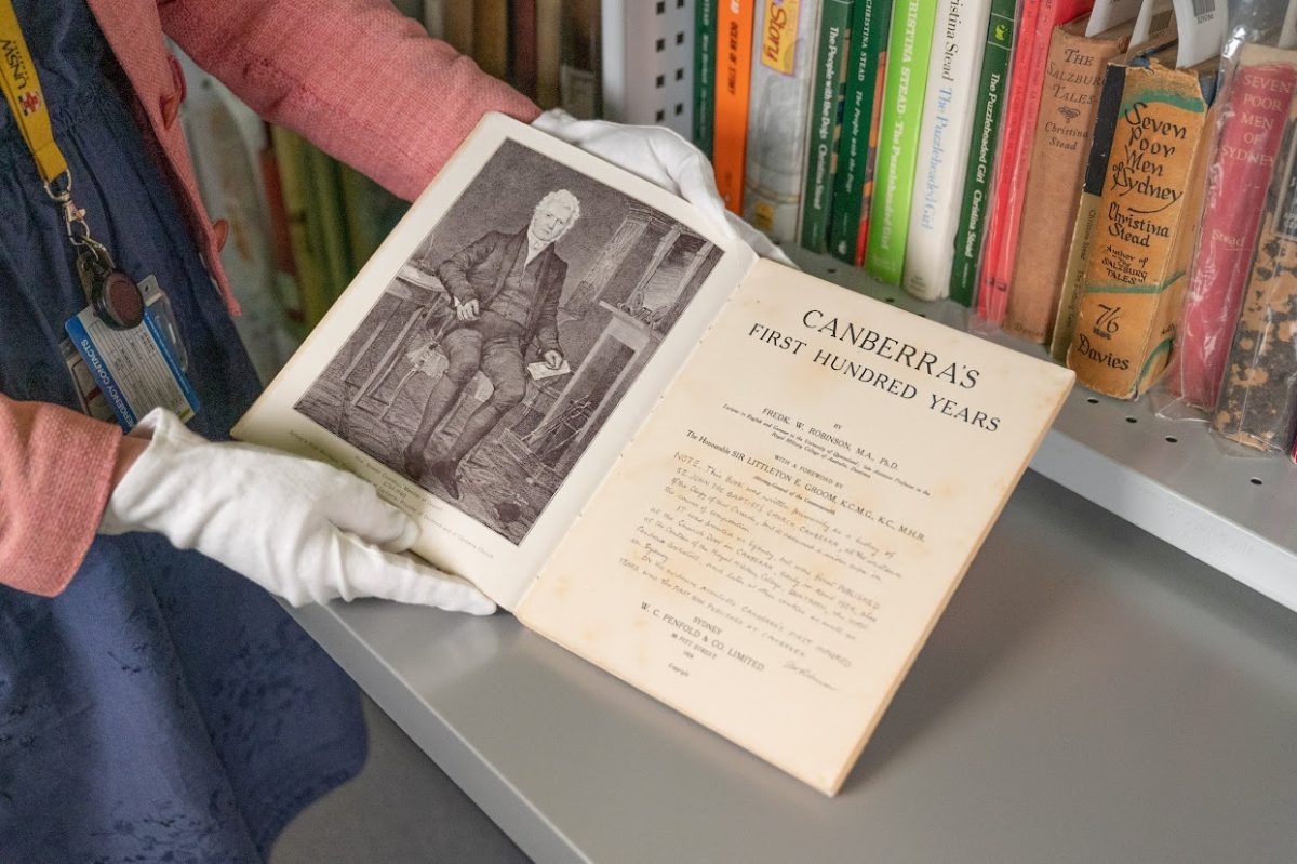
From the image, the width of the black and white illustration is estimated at 12.6 centimeters.
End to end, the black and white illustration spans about 18.0 centimeters.
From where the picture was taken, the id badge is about 88.4 centimeters away.
